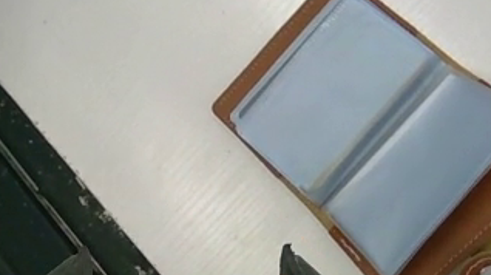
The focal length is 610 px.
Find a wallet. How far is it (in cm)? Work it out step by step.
Location: (413, 159)
Opposite edges: (329, 229), (469, 74)
Apparent span = √((469 - 329)² + (229 - 74)²) = 209 px
Real span ≈ 10.0 cm
Distance = focal length × real span / apparent span = 610 × 10.0 / 209 = 29.2 cm
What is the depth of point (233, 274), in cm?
34.2
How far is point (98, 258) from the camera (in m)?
0.383
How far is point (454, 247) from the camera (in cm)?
26.8
